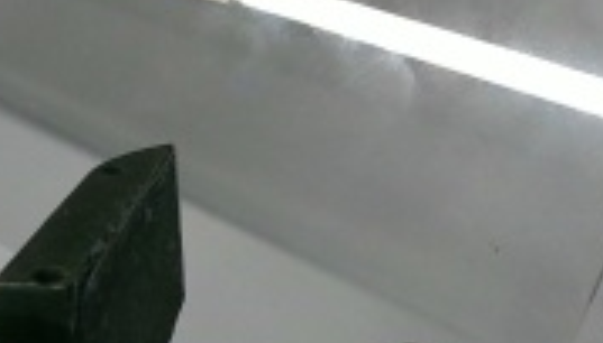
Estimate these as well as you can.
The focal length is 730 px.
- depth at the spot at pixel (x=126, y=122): 8.4 in
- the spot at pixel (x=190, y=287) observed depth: 7.1 in
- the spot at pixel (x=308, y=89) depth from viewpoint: 8.0 in
